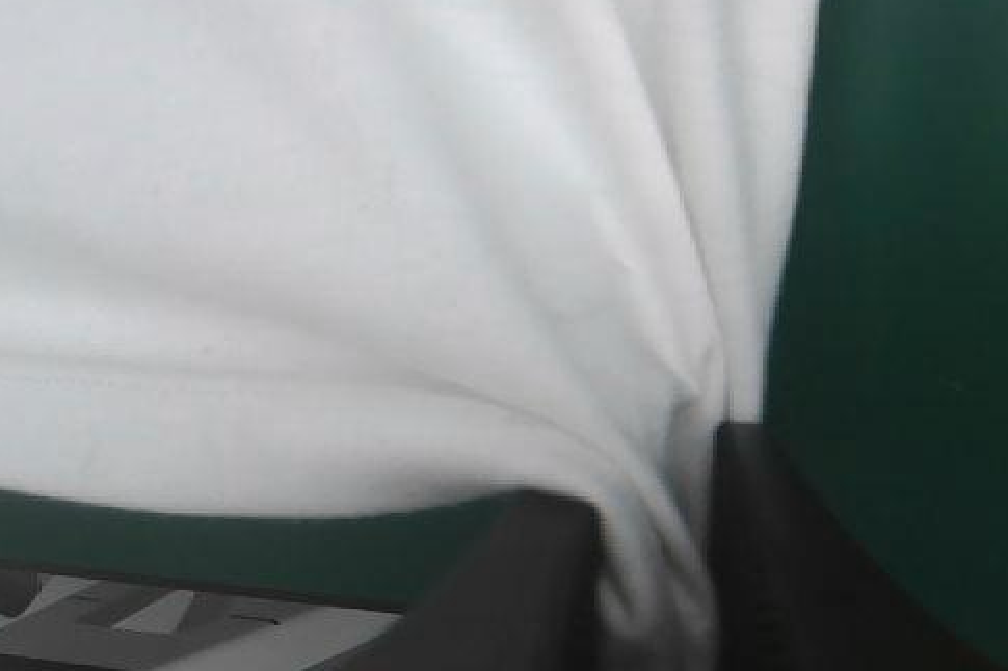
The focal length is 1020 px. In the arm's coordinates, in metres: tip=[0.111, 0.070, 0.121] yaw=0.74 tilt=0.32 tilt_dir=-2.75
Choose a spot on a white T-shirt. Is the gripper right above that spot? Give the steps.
White T-shirt: at (553, 19)
Where the gripper would land: (745, 363)
Offset right in the picture ≈ -0.027 m
Offset up in the picture ≈ 0.053 m
Picture right, in the arm's axes = (cos(yaw), sin(yaw)) = (cos(0.74), sin(0.74)) = (0.738, 0.674)
Picture up, in the arm's axes = (-sin(yaw), cos(yaw)) = (-0.674, 0.738)
Move = offset right * picture right + offset up * picture up = -0.027 * (0.738, 0.674) + 0.053 * (-0.674, 0.738) = (-0.056, 0.021) m
Target = tip + move = (0.111, 0.070) + (-0.056, 0.021) = (0.055, 0.091) m
Distance to move = sqrt((-0.056)^2 + 0.021^2) = 0.060 m
Lined up (within 0.02 m)? 0.060 >= 0.02, so no
